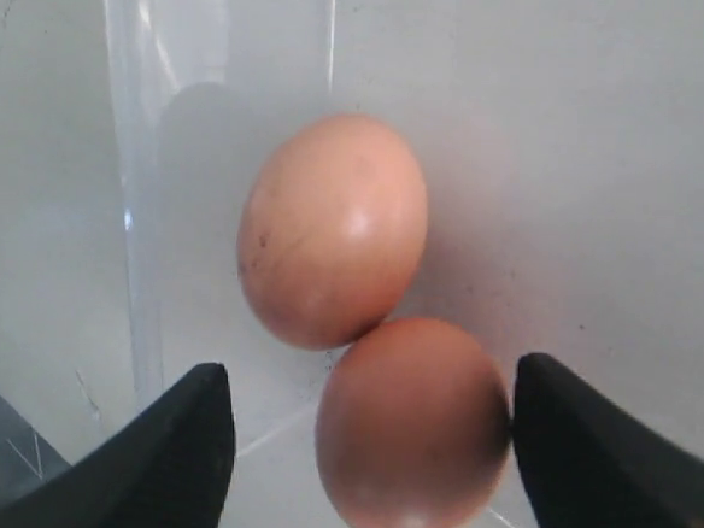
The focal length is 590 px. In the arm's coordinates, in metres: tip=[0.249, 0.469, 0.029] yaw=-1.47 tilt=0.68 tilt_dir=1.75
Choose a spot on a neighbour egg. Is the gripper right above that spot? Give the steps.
Neighbour egg: at (332, 232)
Where the gripper would land: (371, 403)
Error right in the picture ≈ -0.015 m
Error up in the picture ≈ 0.033 m
Picture right, in the arm's axes = (cos(yaw), sin(yaw)) = (cos(-1.47), sin(-1.47)) = (0.101, -0.995)
Picture up, in the arm's axes = (-sin(yaw), cos(yaw)) = (0.995, 0.101)
Move = error right * picture right + error up * picture up = -0.015 * (0.101, -0.995) + 0.033 * (0.995, 0.101) = (0.031, 0.018) m
New position = tip + move = (0.249, 0.469) + (0.031, 0.018) = (0.280, 0.487) m
Distance to move = sqrt(0.031^2 + 0.018^2) = 0.036 m
Lined up (within 0.02 m)? 0.036 >= 0.02, so no
